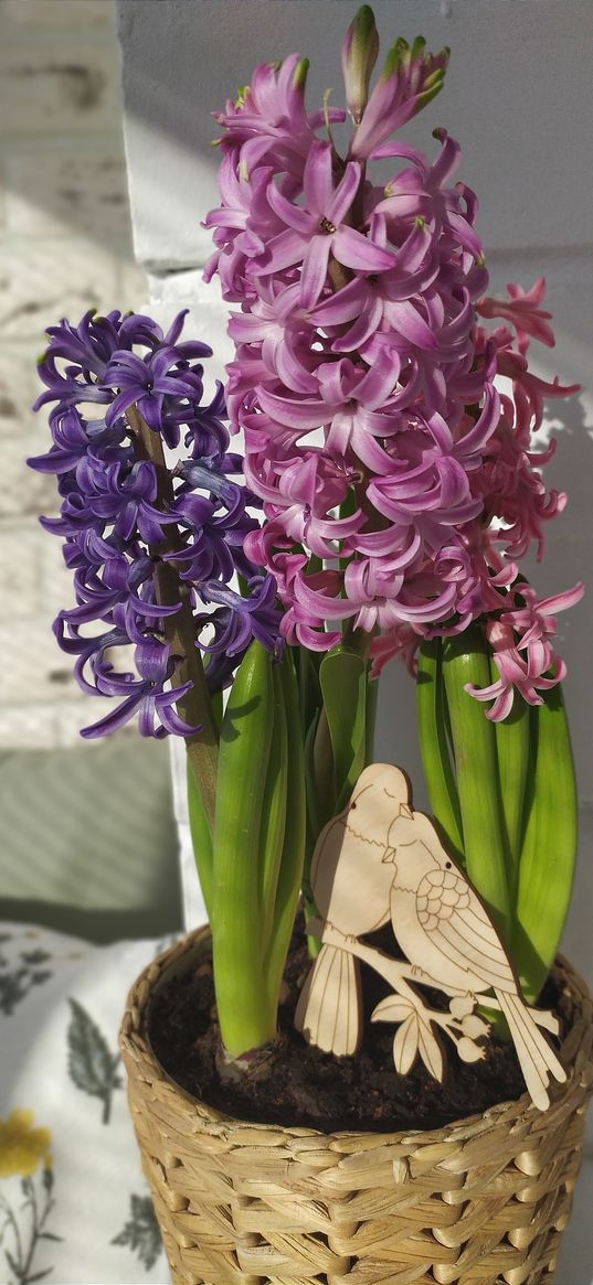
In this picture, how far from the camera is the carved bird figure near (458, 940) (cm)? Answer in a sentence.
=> From the lens, the carved bird figure near (458, 940) is about 41.8 cm away.
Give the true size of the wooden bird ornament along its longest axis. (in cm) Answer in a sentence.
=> Based on the photo, the length of the wooden bird ornament is estimated at 10.0 cm.
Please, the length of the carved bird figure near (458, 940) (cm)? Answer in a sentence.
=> The longest side of the carved bird figure near (458, 940) is approximately 8.9 cm.
